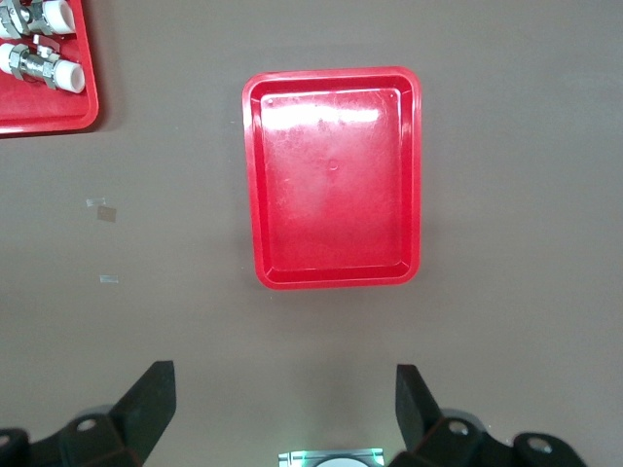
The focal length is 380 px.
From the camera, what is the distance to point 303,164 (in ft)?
1.963

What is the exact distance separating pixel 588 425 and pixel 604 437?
0.132 feet

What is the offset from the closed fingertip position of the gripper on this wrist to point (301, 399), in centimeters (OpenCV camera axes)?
(-1.2, 23.8, 51.6)

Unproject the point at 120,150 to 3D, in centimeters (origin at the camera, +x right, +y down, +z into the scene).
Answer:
(-30.8, -13.5, 59.5)

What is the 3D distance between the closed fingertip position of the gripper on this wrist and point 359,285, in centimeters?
45.3

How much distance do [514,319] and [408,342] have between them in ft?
0.617

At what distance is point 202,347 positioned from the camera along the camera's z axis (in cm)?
66.1

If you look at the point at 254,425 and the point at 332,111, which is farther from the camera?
the point at 254,425

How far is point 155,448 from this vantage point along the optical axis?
701 millimetres

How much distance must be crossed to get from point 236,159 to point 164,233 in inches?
6.80

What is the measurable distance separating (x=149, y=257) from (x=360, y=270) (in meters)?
0.354

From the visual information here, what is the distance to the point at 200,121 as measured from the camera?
1.923 ft

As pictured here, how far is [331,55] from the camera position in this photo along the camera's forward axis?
1.861 feet

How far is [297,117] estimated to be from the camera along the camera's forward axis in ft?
1.913

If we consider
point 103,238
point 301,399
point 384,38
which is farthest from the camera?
point 301,399

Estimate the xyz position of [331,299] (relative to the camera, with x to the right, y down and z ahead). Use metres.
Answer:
(0.030, 0.109, 0.643)

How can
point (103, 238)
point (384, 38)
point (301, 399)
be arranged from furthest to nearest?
point (301, 399) > point (103, 238) > point (384, 38)

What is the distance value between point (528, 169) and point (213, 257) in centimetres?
53.1

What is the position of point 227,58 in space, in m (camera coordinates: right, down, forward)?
(-0.132, -0.268, 0.568)

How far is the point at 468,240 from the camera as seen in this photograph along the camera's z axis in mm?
623

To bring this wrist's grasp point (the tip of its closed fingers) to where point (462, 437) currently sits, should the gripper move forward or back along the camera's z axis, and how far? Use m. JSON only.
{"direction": "back", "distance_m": 0.064}

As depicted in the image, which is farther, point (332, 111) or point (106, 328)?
point (106, 328)

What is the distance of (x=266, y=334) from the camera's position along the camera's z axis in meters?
0.656

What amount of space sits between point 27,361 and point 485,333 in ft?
2.666

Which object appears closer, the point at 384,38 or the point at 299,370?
the point at 384,38

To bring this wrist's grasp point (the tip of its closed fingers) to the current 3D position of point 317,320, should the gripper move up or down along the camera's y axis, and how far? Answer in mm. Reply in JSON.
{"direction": "down", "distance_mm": 88}

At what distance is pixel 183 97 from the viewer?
0.579 meters
